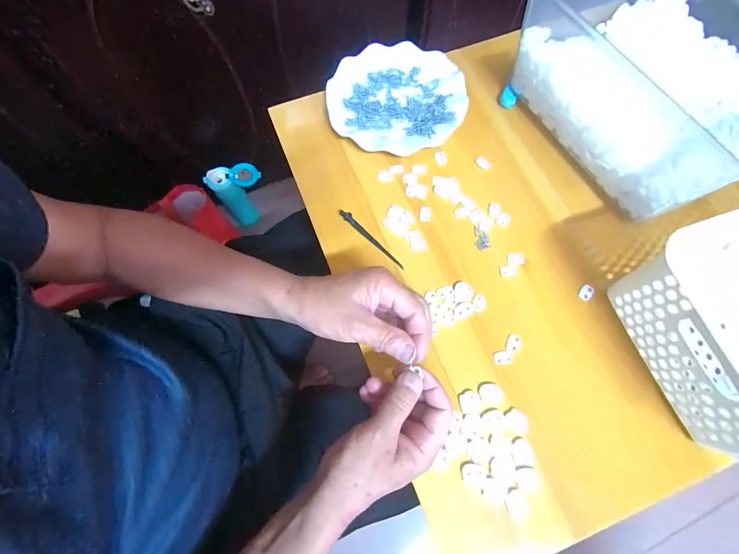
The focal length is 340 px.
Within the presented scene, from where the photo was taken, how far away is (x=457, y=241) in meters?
0.415

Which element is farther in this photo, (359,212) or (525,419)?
(359,212)

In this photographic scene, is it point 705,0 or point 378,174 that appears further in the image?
point 705,0

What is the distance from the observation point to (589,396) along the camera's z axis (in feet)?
1.148

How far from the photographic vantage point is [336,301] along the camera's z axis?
287mm

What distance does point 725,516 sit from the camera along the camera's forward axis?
97.6 cm

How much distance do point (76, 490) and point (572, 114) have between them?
563 mm

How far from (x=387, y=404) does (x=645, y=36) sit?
1.956ft

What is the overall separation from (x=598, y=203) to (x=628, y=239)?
0.057 metres

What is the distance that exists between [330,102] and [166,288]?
0.308 metres

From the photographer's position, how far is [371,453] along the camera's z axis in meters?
0.266

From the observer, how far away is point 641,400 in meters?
0.347

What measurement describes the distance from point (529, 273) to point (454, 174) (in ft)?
0.506

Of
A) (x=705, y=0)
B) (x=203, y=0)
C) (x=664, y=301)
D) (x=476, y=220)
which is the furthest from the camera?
(x=705, y=0)

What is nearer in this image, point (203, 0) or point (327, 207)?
point (327, 207)

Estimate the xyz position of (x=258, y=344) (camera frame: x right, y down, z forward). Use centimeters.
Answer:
(-14.5, 8.9, 45.1)

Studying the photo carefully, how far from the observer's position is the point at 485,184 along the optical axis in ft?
1.428

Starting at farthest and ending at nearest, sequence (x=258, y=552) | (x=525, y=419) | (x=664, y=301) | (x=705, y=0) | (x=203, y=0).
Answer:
(x=705, y=0) > (x=203, y=0) > (x=525, y=419) > (x=664, y=301) > (x=258, y=552)

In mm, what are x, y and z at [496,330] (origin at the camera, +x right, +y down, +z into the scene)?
(138, 58, 376)

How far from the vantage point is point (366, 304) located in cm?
29.6

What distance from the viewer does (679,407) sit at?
0.330 metres

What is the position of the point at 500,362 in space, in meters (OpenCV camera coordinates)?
(0.139, 0.091, 0.365)

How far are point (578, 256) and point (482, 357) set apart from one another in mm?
173
